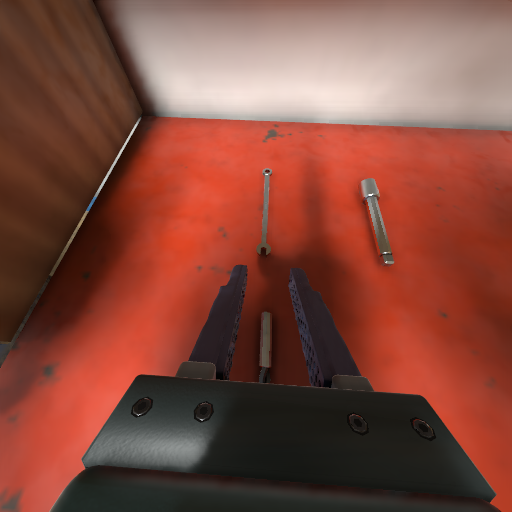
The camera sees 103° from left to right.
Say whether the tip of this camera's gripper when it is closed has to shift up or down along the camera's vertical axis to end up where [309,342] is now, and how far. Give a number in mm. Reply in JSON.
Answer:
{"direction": "down", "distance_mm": 24}

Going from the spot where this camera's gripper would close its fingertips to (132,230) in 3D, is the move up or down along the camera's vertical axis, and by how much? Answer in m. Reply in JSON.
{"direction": "up", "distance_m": 0.049}

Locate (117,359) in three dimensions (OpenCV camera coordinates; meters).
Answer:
(-0.130, 0.097, 0.189)

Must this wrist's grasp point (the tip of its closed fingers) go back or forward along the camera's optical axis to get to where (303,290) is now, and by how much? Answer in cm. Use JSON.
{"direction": "back", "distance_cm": 4.0}

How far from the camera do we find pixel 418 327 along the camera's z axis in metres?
0.203

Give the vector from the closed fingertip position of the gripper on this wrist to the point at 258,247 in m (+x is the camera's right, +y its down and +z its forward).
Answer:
(-0.007, -0.026, 0.072)

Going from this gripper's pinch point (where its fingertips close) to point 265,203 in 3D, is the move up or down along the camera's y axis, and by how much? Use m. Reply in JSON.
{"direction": "up", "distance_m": 0.087}

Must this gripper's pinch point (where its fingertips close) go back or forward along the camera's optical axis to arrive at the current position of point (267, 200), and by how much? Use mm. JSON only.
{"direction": "forward", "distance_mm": 107}

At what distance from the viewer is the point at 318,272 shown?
23.0 cm

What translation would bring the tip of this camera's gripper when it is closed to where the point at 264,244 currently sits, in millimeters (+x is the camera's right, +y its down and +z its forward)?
(0, -30, 74)

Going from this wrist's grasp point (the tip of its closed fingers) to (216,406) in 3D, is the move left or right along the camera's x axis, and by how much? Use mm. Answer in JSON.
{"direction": "left", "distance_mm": 20}

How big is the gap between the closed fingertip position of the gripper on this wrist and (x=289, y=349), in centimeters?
8.1

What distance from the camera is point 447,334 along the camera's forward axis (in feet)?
0.657

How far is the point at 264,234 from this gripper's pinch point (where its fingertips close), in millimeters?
92

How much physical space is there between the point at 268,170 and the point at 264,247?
0.134 metres

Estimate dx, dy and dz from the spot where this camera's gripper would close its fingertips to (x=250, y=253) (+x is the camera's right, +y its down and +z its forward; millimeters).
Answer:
(-17, -19, 74)

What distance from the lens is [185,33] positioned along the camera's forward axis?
0.281m

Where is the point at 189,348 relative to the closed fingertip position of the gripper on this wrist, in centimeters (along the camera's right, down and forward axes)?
(-7.4, 7.3, 2.6)
